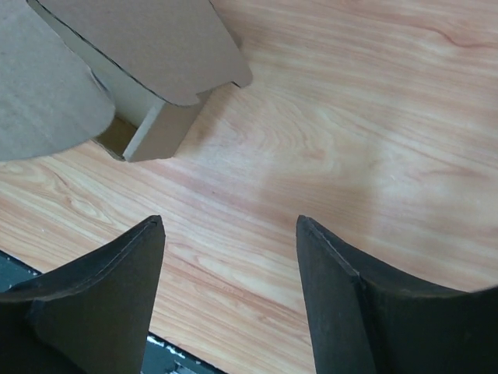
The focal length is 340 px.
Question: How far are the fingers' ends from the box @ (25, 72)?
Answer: The gap is 92 mm.

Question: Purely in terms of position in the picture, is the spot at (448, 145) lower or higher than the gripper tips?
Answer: In the picture, the spot at (448, 145) appears higher than the gripper tips.

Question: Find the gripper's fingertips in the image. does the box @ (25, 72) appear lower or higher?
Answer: The box @ (25, 72) is higher in the image.

